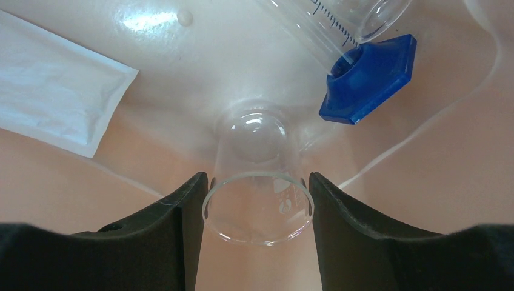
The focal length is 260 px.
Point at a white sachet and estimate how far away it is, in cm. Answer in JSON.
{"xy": [54, 103], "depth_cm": 13.9}
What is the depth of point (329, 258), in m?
0.102
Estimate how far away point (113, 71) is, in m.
0.154
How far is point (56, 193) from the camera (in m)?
0.135
